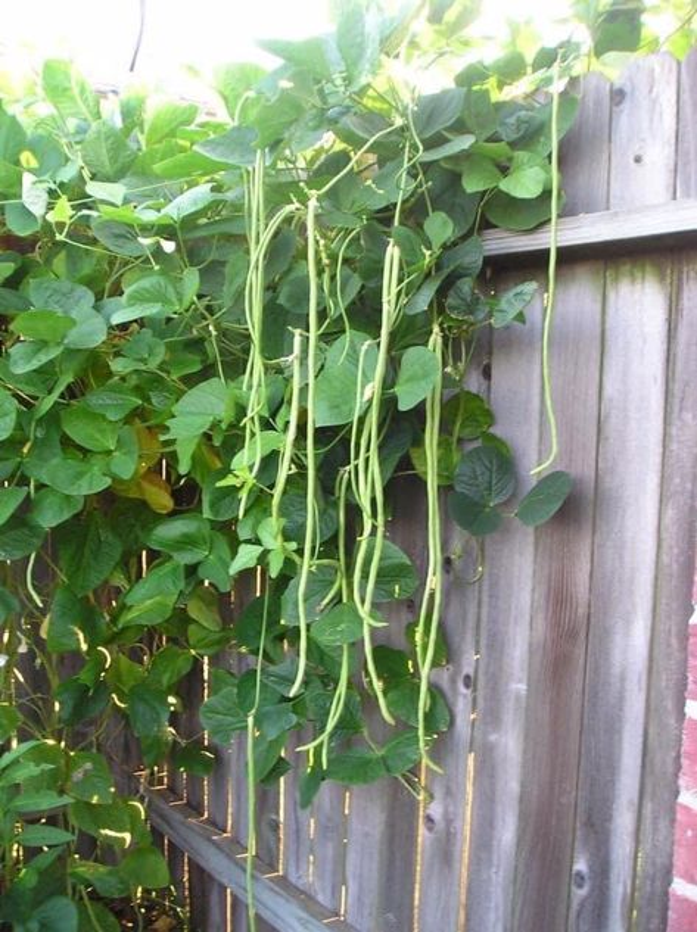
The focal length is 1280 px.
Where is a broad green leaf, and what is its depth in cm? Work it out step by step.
Position in the image: (345, 379)
Edges: (327, 426), (361, 333)
Apparent span = sqrt((361 - 327)^2 + (426 - 333)^2) = 99 px
True span ≈ 15.4 cm
Distance from the camera = focal length * true span / apparent span = 1280 * 15.4 / 99 = 199.1 cm
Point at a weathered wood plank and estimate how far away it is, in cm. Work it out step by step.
Position in the image: (506, 642)
Edges: (488, 929), (515, 280)
Apparent span = sqrt((515 - 488)^2 + (929 - 280)^2) = 650 px
True span ≈ 109.8 cm
Distance from the camera = focal length * true span / apparent span = 1280 * 109.8 / 650 = 216.2 cm
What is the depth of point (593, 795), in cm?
202.8
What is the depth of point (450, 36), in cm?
201.7
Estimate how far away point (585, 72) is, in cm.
197.9
